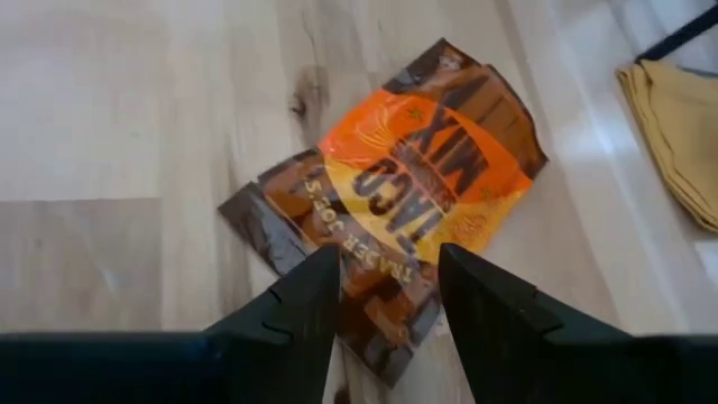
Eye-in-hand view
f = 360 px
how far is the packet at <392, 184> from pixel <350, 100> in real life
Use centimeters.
4.6 cm.
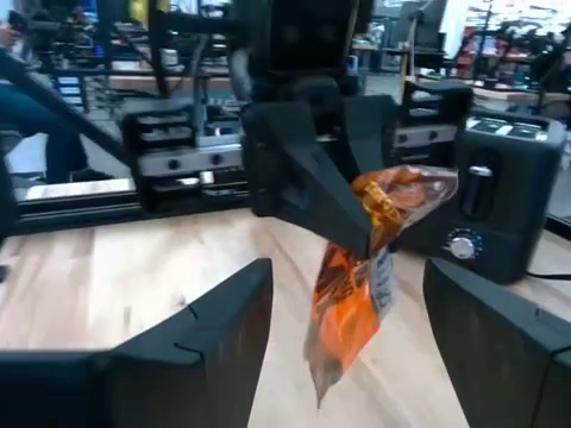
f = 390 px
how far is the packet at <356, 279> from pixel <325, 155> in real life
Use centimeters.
5.5 cm.
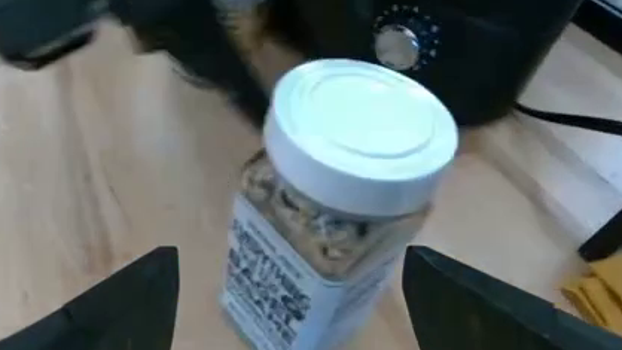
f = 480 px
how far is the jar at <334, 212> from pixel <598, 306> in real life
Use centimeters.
16.5 cm.
